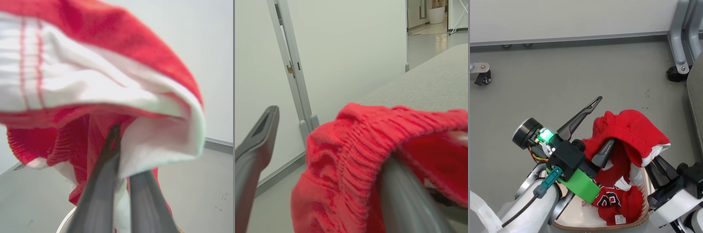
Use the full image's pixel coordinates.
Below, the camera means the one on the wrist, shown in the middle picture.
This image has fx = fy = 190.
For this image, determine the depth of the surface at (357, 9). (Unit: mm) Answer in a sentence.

The camera is separated from the surface at (357, 9) by 962 millimeters.

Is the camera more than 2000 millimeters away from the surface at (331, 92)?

No

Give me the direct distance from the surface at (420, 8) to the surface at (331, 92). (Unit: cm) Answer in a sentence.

Measured point to point, the surface at (420, 8) and the surface at (331, 92) are 473.6 centimeters apart.

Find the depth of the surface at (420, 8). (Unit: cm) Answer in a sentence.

The z-distance from the camera to the surface at (420, 8) is 465.0 centimeters.

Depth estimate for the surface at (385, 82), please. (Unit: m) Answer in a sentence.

From the viewpoint of this photo, the surface at (385, 82) is 1.299 meters away.

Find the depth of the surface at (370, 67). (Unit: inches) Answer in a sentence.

Looking through the camera, the surface at (370, 67) is about 45.4 inches away.

